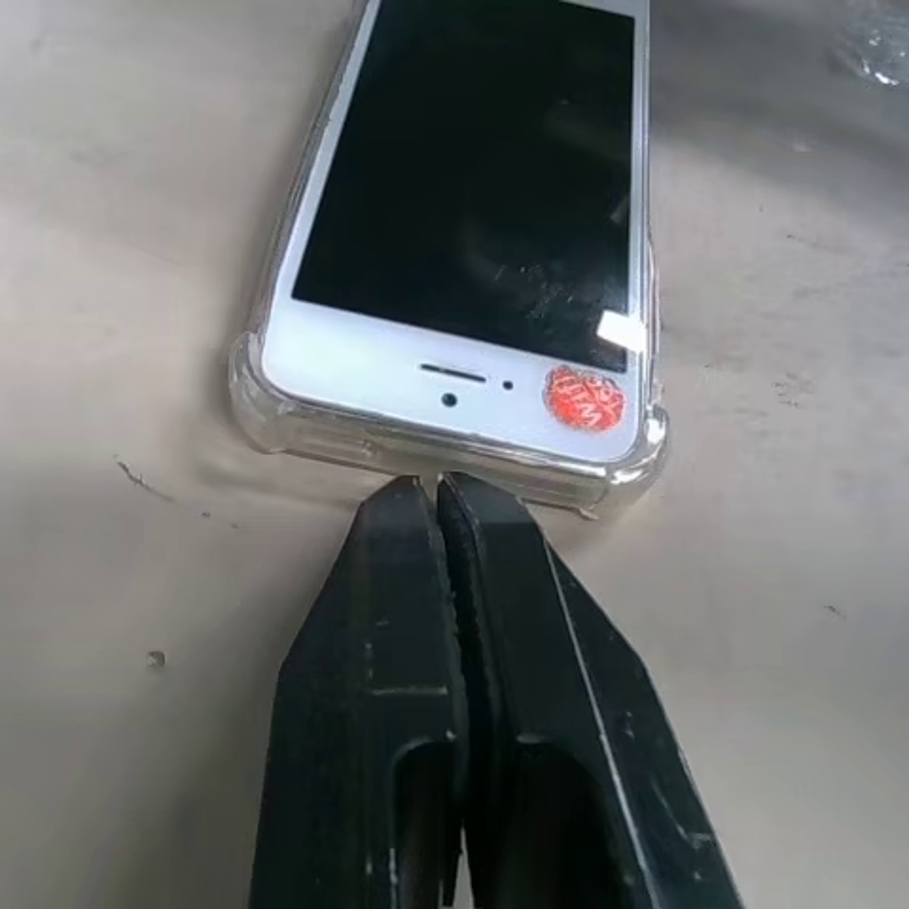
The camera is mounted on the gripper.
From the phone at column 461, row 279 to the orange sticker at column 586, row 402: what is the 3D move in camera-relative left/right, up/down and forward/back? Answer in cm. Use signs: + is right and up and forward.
+1.7, -2.0, -0.8
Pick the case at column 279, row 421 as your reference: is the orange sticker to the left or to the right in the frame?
right
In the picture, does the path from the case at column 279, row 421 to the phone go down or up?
up
